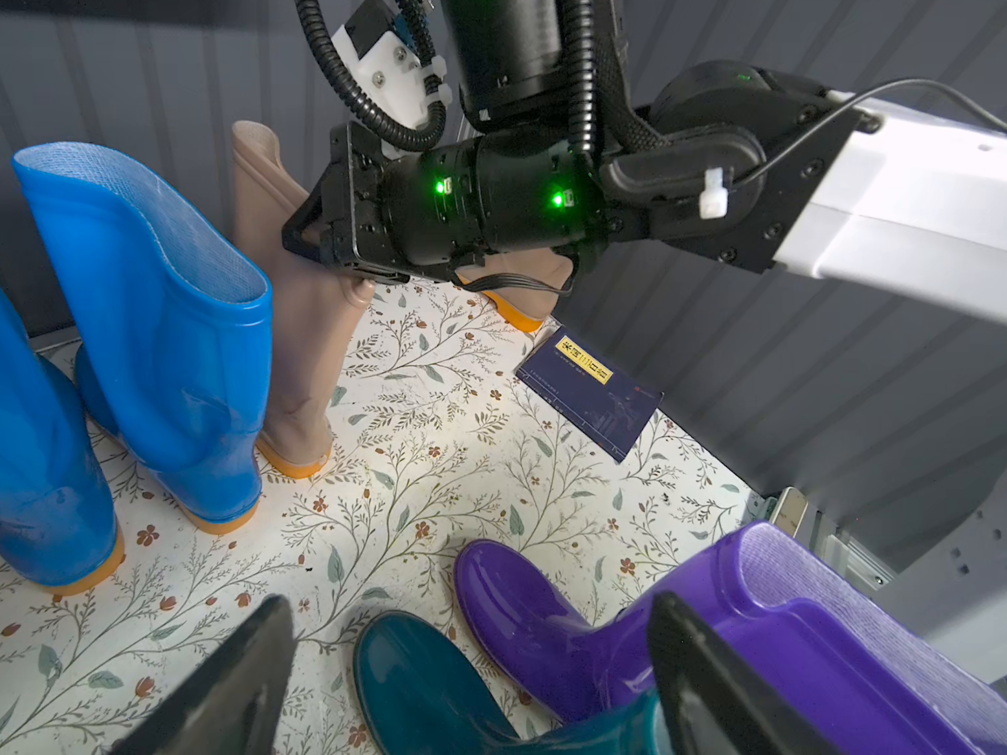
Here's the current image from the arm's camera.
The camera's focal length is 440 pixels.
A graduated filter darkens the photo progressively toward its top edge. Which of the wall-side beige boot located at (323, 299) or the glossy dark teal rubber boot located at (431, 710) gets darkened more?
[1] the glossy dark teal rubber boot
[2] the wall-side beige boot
[2] the wall-side beige boot
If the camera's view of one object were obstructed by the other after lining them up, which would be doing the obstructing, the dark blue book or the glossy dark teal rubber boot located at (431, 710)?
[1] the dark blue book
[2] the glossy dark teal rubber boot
[2] the glossy dark teal rubber boot
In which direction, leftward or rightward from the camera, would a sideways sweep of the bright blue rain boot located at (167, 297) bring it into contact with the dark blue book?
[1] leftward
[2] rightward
[2] rightward
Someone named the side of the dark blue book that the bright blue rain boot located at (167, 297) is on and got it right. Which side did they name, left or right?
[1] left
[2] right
[1] left
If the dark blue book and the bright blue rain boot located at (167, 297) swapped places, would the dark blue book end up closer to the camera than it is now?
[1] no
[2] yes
[2] yes
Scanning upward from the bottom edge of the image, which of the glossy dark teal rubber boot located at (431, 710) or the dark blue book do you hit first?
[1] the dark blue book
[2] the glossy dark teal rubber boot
[2] the glossy dark teal rubber boot
